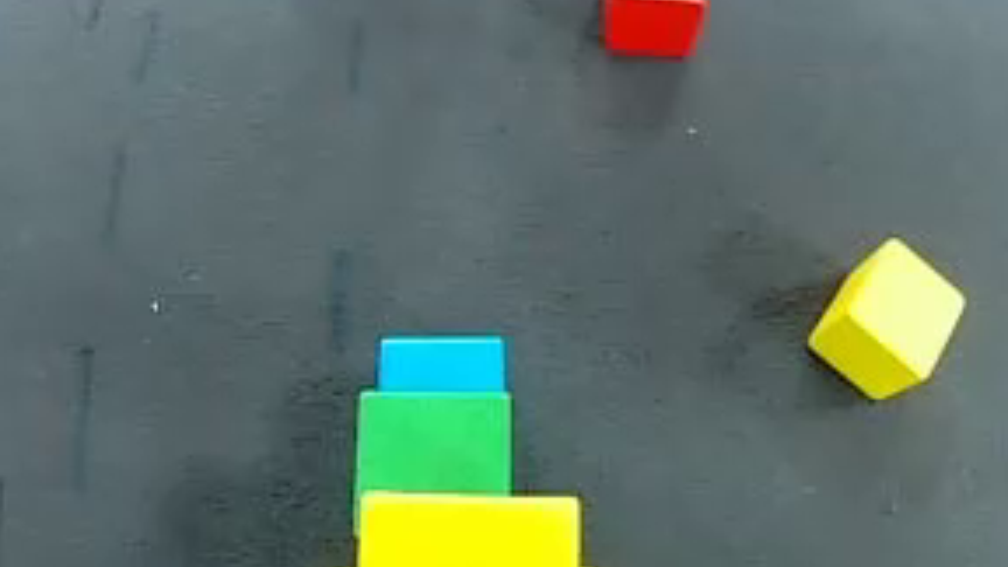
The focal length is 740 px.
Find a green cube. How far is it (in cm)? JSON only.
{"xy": [425, 442], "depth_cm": 14.3}
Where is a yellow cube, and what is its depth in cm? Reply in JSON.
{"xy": [887, 330], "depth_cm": 17.4}
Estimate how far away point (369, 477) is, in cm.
14.2
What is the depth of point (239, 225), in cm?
22.8
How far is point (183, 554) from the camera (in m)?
0.196
